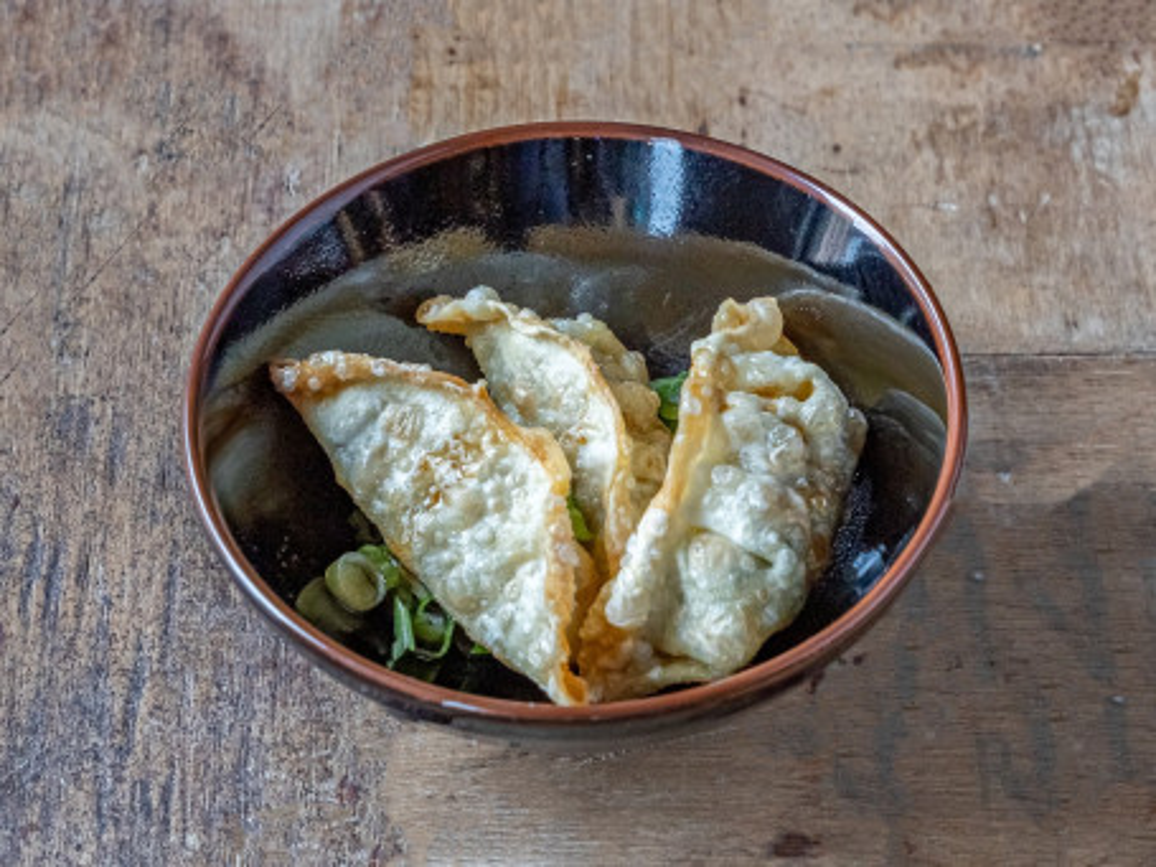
**How far apart, point to point, are the gyoza dumpling @ (x=727, y=517) and the surface at (x=552, y=57)?
[1] 48 cm
[2] 20 cm
[3] 31 cm**
2

**Camera-wise, the bowl rim @ (x=631, y=708) or the surface at (x=260, y=158), which is closer?
[1] the bowl rim @ (x=631, y=708)
[2] the surface at (x=260, y=158)**
1

**Estimate how far from the lens the bowl @ (x=626, y=275) is.
[1] 26 cm
[2] 49 cm
[3] 14 cm**
2

**Need to know the nearer one: the gyoza dumpling @ (x=727, y=517) or the surface at (x=552, y=57).
[1] the gyoza dumpling @ (x=727, y=517)
[2] the surface at (x=552, y=57)**
1

**Could you estimate how far the surface at (x=102, y=265) is from the camera?
[1] 32 cm
[2] 93 cm
[3] 54 cm**
3

**Depth estimate for the surface at (x=867, y=522), please.
[1] 46 cm
[2] 27 cm**
1

